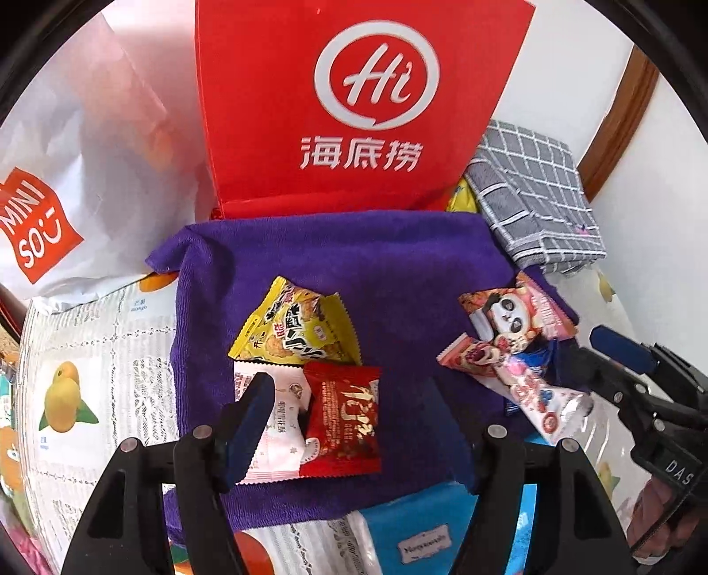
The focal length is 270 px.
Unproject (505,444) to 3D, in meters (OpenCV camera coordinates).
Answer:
(0.047, 0.041, 0.064)

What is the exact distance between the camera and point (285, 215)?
0.707 ft

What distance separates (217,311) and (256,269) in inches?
1.99

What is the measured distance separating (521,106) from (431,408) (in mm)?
451

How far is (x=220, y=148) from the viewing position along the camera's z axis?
14.7 cm

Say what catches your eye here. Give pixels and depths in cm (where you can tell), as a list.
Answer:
- blue pack (412, 527): 9.4 cm
- purple cloth (376, 274): 23.3 cm
- white packet (275, 442): 13.6 cm
- white Miniso bag (67, 177)
- yellow packet (297, 330): 14.6 cm
- red paper bag (354, 111): 14.9 cm

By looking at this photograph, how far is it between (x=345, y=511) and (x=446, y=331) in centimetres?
15.8

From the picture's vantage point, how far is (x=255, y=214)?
207 millimetres

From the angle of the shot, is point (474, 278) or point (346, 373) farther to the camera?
point (474, 278)

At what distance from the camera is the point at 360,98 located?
5.52 inches

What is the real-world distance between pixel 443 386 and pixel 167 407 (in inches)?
6.99

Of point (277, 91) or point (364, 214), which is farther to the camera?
point (364, 214)

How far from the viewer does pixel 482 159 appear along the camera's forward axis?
0.249 metres

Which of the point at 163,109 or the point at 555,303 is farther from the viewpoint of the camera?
the point at 555,303

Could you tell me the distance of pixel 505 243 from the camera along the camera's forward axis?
233 millimetres

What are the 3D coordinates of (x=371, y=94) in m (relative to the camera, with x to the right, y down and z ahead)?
(0.015, -0.140, 0.138)

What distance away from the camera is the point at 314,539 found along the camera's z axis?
0.412ft

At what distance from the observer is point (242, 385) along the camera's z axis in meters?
0.158
